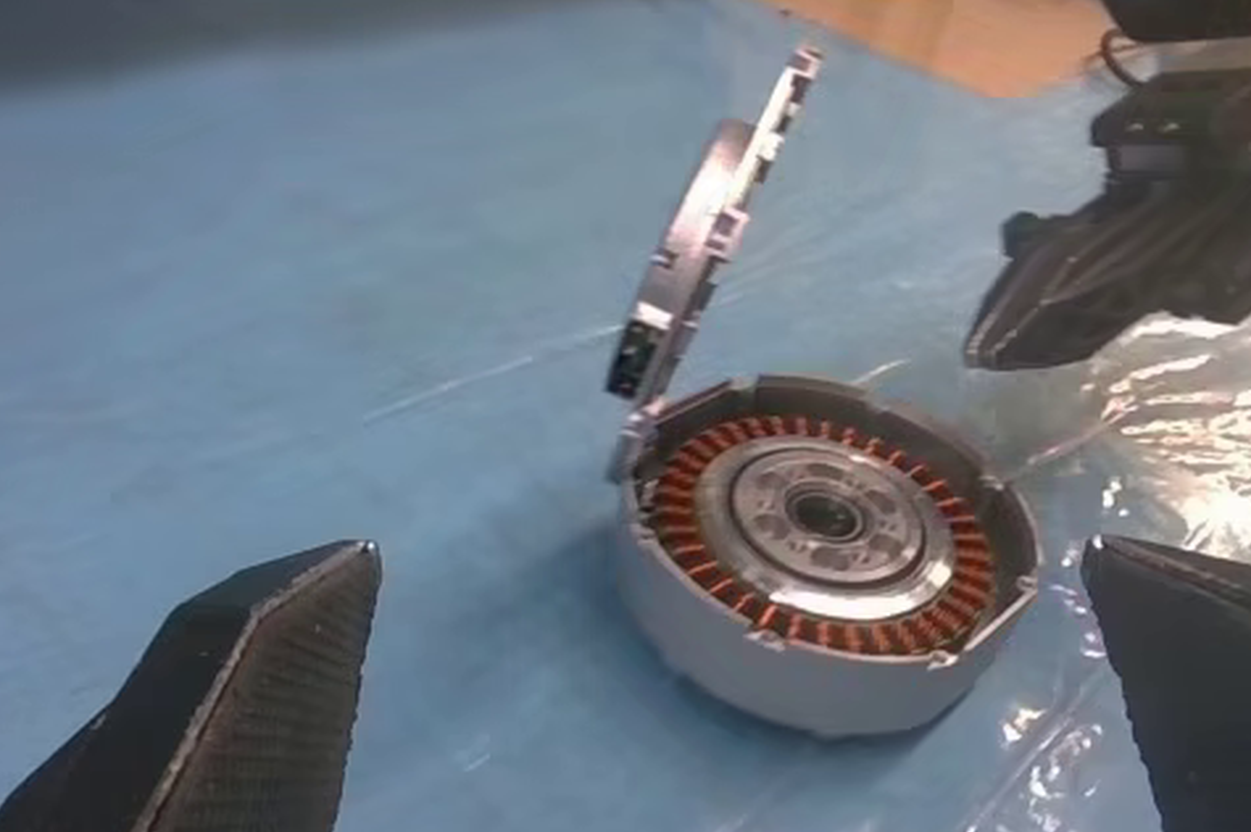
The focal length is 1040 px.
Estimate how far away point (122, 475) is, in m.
0.25
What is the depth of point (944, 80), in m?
0.58
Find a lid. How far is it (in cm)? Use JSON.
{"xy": [701, 240], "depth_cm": 18.6}
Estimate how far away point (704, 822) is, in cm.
19.6
